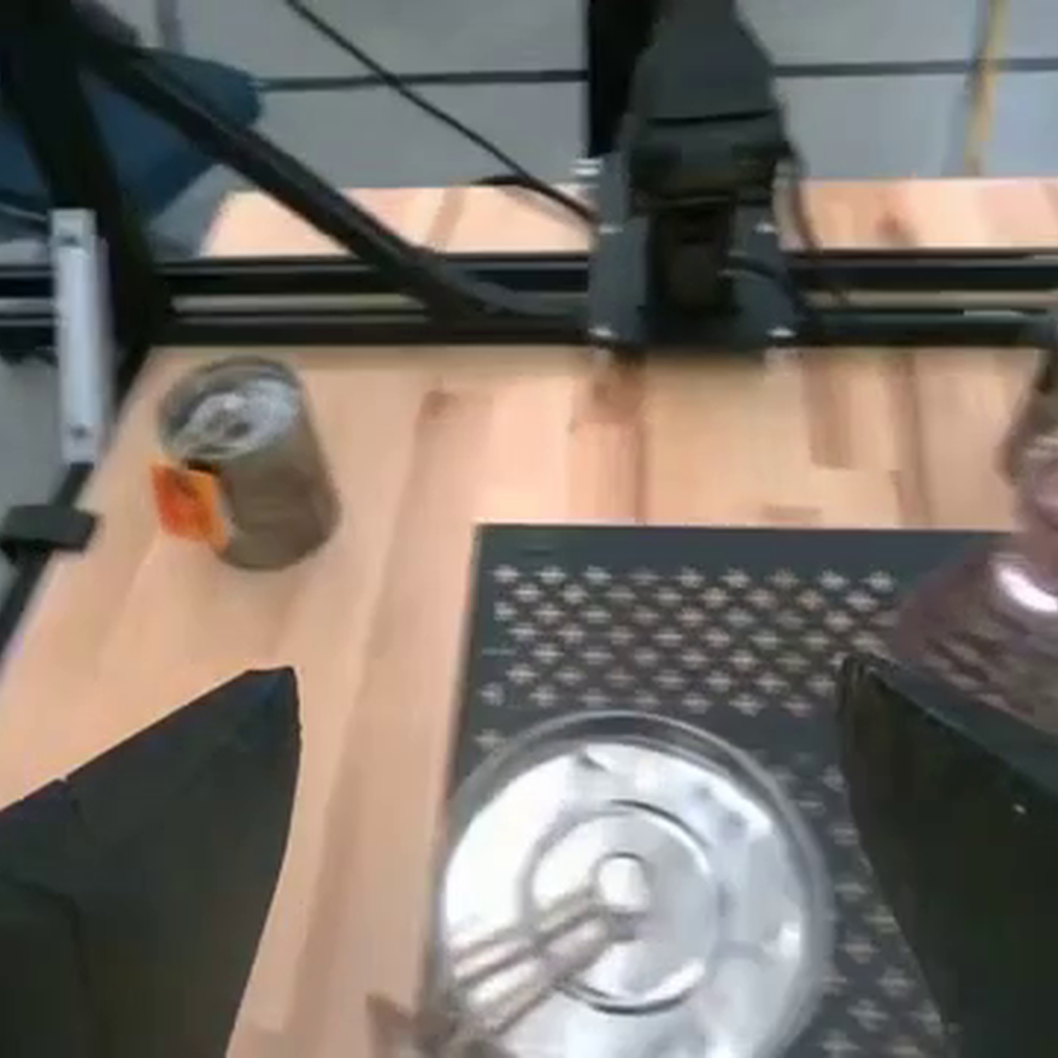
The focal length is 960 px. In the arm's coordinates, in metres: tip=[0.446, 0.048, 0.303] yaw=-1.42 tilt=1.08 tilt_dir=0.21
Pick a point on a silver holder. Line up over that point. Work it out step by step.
Silver holder: pixel (627, 865)
Where the gripper would land: (592, 955)
Gap right in the picture ≈ 0.009 m
Gap up in the picture ≈ 0.017 m
Picture right, in the arm's axes = (cos(yaw), sin(yaw)) = (cos(-1.42), sin(-1.42)) = (0.150, -0.989)
Picture up, in the arm's axes = (-sin(yaw), cos(yaw)) = (0.989, 0.150)
Move = gap right · picture right + gap up · picture up = 0.009 · (0.150, -0.989) + 0.017 · (0.989, 0.150) = (0.018, -0.006) m
New position = tip + move = (0.446, 0.048) + (0.018, -0.006) = (0.464, 0.042) m
Length of the move = √(0.018² + (-0.006)²) = 0.019 m
Lined up already (within 0.02 m)? 0.019 < 0.02, so yes
